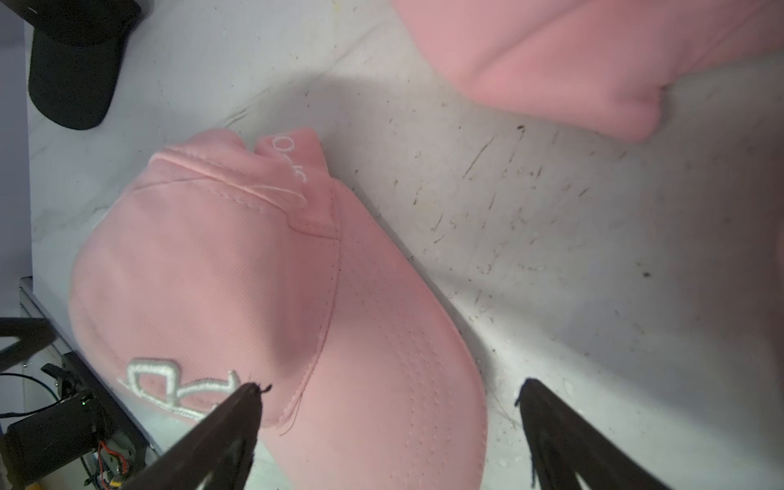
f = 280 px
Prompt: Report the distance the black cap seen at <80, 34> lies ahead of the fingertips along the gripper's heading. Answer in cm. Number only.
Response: 21.8

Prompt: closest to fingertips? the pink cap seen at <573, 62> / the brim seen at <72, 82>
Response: pink cap

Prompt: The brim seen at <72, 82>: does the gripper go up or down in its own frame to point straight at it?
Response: up

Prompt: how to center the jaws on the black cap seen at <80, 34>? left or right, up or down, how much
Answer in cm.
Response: 26.6 left, 13.0 up

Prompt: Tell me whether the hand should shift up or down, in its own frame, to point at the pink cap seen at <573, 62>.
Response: up

